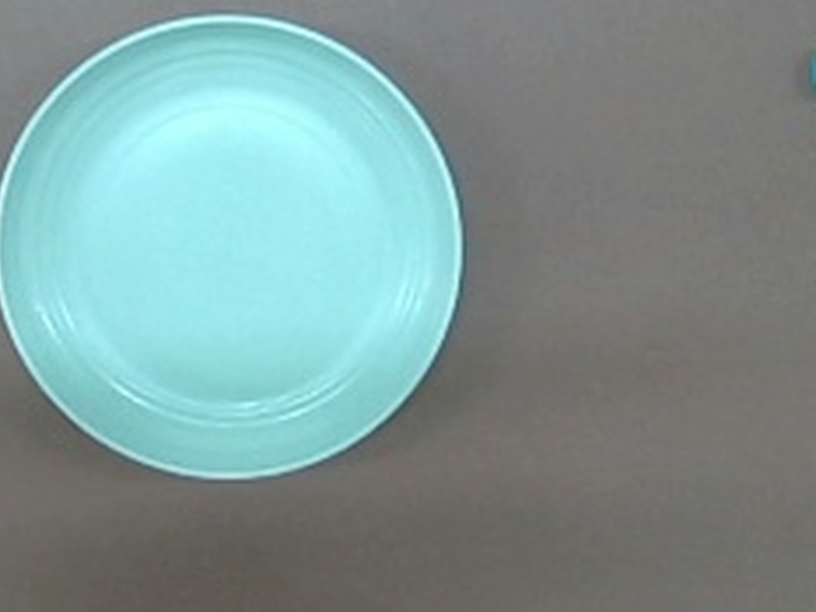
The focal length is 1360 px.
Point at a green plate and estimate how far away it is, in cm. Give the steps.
Position in the image: (229, 246)
Opposite edges: (229, 15), (229, 477)
Apparent span = 477 − 15 = 462 px
Physical span ≈ 19.6 cm
Distance = focal length × physical span ÷ apparent span = 1360 × 19.6 ÷ 462 = 57.7 cm
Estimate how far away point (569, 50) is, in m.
0.586
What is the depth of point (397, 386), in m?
0.585
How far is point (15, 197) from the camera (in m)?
0.570
